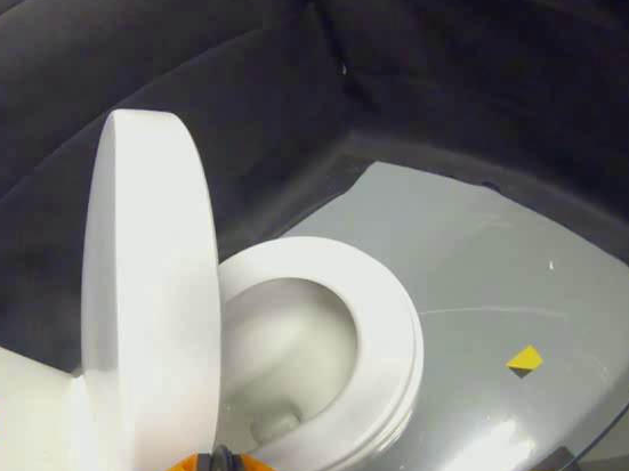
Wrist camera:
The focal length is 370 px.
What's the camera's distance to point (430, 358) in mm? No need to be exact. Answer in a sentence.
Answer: Point (430, 358) sits about 664mm away.
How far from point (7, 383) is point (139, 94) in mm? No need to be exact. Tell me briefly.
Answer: Approximately 670mm.
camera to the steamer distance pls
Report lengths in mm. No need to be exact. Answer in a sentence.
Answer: I can't tell, because I don't see any steamer.
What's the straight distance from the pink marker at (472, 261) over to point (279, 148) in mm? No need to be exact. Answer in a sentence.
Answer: This image doesn't seem to have a pink marker in it.
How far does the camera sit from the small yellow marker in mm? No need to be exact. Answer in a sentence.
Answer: The camera is 617mm from the small yellow marker.
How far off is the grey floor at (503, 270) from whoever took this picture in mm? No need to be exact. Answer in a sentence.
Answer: I'd estimate 774mm.
